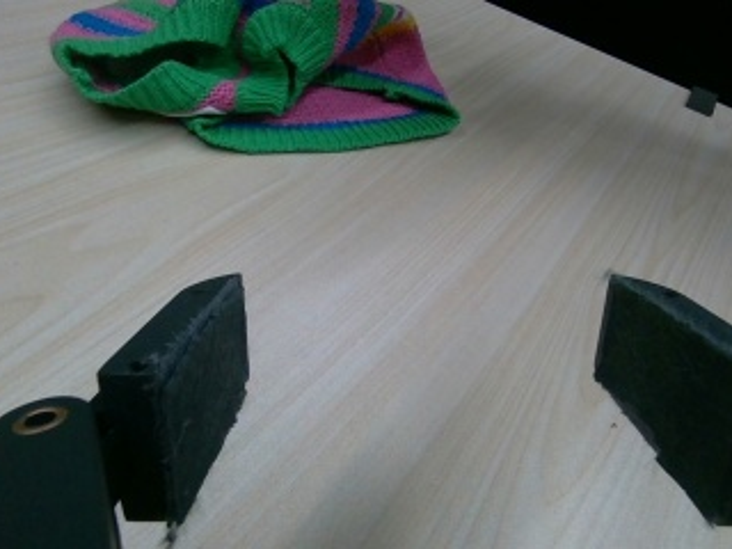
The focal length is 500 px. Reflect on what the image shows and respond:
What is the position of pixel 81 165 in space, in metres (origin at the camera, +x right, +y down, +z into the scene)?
(-0.123, -0.047, 0.217)

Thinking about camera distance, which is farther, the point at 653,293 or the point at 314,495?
the point at 314,495

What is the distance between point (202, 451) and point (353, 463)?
8.1cm

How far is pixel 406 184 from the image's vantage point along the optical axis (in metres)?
0.248

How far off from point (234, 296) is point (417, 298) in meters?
0.119

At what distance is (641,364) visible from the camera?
0.085 m

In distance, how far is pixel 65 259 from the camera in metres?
0.182

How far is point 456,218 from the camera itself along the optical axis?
9.30 inches

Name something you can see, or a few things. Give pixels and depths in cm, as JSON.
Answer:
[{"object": "hat", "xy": [261, 69], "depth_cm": 24.5}]

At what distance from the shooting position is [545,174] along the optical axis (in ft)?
0.902

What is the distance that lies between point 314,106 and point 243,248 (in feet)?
0.374

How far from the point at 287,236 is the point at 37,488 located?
0.528 feet

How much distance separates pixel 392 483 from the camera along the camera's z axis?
0.148m

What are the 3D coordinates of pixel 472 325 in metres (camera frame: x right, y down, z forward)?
(0.042, 0.020, 0.193)

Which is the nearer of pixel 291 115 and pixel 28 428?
pixel 28 428

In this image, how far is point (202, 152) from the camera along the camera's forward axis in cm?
23.7

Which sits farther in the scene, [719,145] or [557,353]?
[719,145]

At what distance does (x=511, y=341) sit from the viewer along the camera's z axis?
19.1 centimetres
